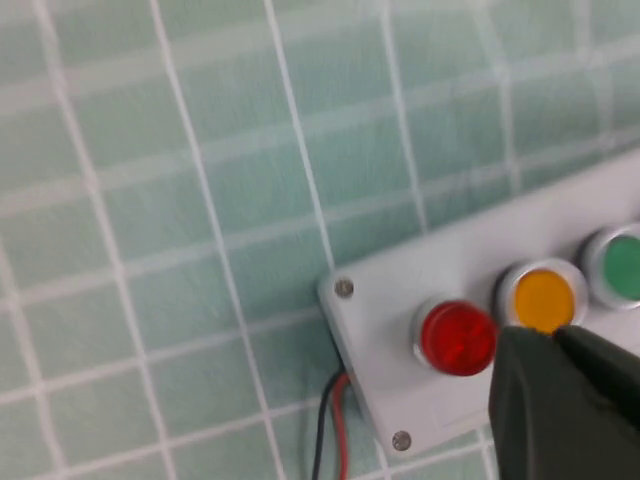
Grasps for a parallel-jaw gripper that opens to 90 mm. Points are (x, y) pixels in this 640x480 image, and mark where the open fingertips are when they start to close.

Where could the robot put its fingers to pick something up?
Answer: [[397, 326], [498, 338]]

